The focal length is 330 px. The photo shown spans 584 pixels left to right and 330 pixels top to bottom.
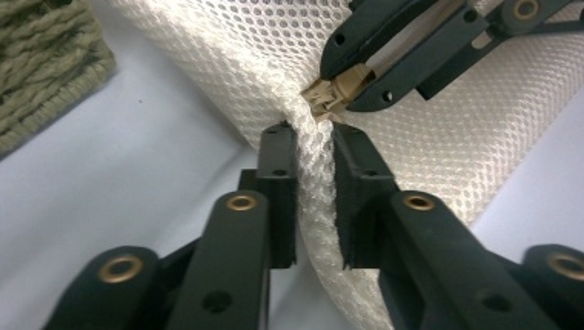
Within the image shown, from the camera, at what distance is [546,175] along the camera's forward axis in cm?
14.7

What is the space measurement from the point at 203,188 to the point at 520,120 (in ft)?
0.414

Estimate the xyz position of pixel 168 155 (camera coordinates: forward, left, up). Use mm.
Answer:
(116, 43, 3)

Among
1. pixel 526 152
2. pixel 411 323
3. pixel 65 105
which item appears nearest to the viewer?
pixel 411 323

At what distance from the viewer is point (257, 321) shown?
38 mm

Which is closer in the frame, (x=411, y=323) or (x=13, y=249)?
(x=411, y=323)

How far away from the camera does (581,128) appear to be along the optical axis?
0.543 ft

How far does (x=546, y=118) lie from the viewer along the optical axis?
0.137 metres

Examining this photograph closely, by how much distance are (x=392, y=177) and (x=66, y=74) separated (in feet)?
0.342

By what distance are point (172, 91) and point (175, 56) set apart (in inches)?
1.14

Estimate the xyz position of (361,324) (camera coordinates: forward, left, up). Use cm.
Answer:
(8.4, -1.8, -4.0)

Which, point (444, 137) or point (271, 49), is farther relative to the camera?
point (444, 137)

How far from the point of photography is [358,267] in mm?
68

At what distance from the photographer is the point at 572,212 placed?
0.462 ft

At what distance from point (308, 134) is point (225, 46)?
1.31 inches

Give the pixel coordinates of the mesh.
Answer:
(314, 206)

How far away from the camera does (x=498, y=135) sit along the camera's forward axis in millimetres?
130

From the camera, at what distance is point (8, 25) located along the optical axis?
0.084 m
